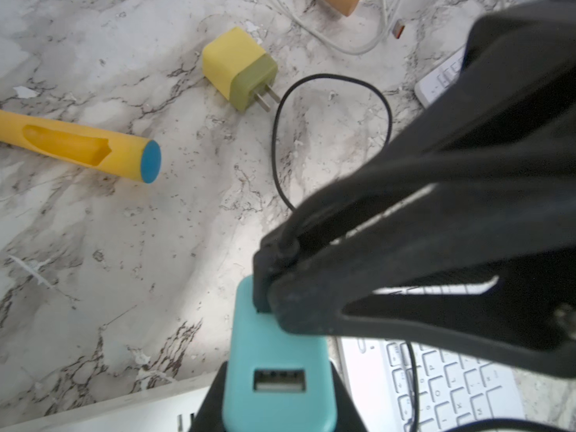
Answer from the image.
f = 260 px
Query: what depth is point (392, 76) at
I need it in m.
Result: 0.29
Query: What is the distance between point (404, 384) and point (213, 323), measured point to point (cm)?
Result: 15
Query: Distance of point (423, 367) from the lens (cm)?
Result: 21
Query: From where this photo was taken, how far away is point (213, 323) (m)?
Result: 0.17
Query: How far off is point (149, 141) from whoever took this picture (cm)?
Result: 15
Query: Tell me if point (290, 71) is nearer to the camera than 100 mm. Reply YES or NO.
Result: NO
